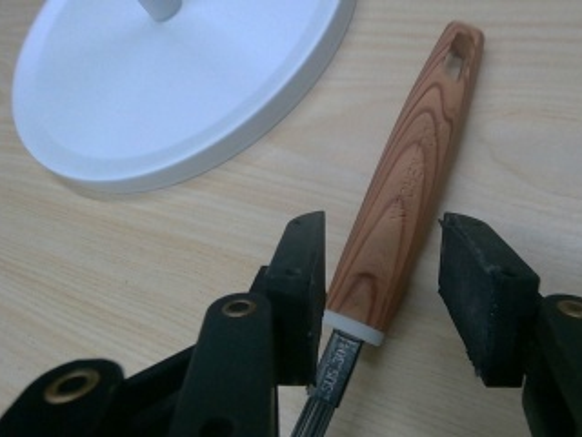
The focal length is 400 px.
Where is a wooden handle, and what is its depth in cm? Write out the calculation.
Location: (410, 173)
Edges: (378, 169), (440, 193)
Apparent size = √((440 - 378)² + (193 - 169)²) = 66 px
Real size ≈ 2.2 cm
Distance from the camera = focal length × real size / apparent size = 400 × 2.2 / 66 = 13.3 cm
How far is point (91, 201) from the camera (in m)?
0.193
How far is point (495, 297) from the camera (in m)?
0.069
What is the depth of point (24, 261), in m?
0.193
